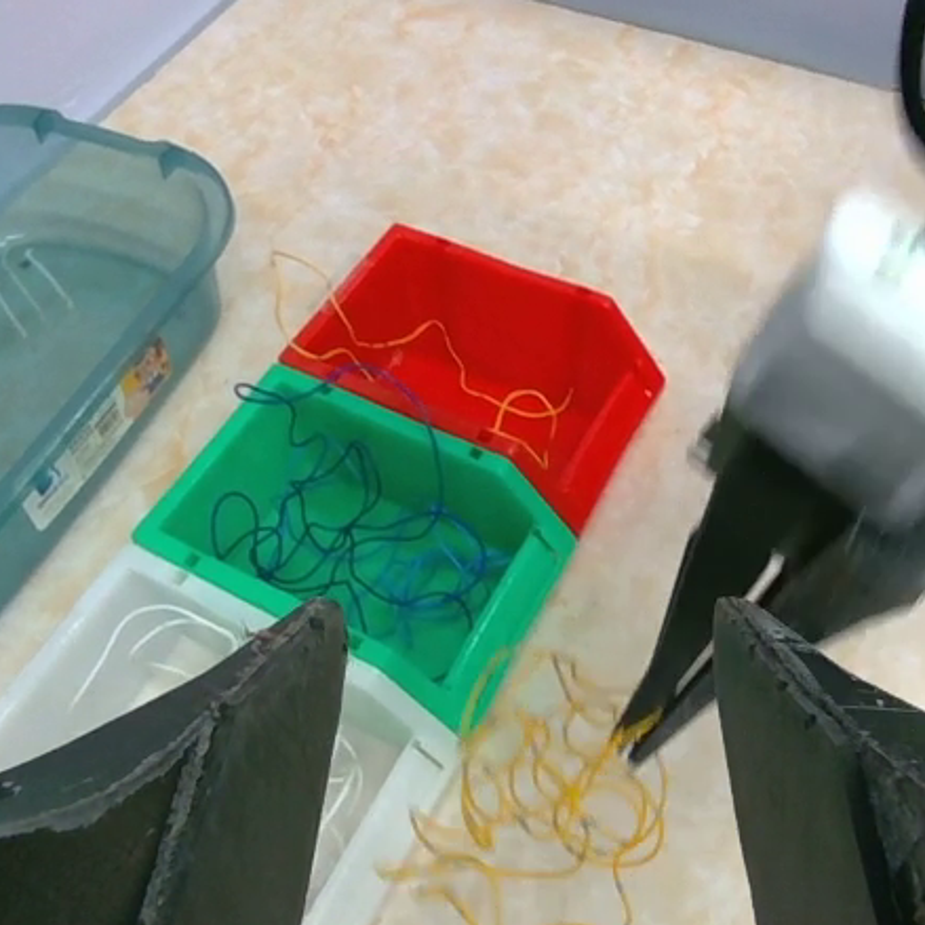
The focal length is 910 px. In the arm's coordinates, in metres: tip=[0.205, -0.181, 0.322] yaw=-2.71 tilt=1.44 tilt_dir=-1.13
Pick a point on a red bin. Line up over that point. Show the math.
Red bin: at (504, 317)
Spot straight below the gripper: (580, 917)
Gap right in the image ≈ -0.033 m
Gap up in the image ≈ 0.318 m
Image right, in the arm's axes = (cos(yaw), sin(yaw)) = (cos(-2.71), sin(-2.71)) = (-0.908, -0.418)
Image up, in the arm's axes = (-sin(yaw), cos(yaw)) = (0.418, -0.908)
Move = gap right * image right + gap up * image up = -0.033 * (-0.908, -0.418) + 0.318 * (0.418, -0.908) = (0.163, -0.275) m
Target = tip + move = (0.205, -0.181) + (0.163, -0.275) = (0.368, -0.456) m
Distance to move = sqrt(0.163^2 + (-0.275)^2) = 0.320 m
Lined up before the move (within 0.02 m)? 0.320 >= 0.02, so no
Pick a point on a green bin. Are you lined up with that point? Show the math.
Green bin: at (178, 538)
Spot straight below the gripper: (580, 917)
Gap right in the image ≈ -0.184 m
Gap up in the image ≈ 0.157 m
Image right, in the arm's axes = (cos(yaw), sin(yaw)) = (cos(-2.71), sin(-2.71)) = (-0.908, -0.418)
Image up, in the arm's axes = (-sin(yaw), cos(yaw)) = (0.418, -0.908)
Move = gap right * image right + gap up * image up = -0.184 * (-0.908, -0.418) + 0.157 * (0.418, -0.908) = (0.233, -0.066) m
Target = tip + move = (0.205, -0.181) + (0.233, -0.066) = (0.438, -0.247) m
Distance to move = sqrt(0.233^2 + (-0.066)^2) = 0.242 m
Lined up (within 0.02 m)? 0.242 >= 0.02, so no
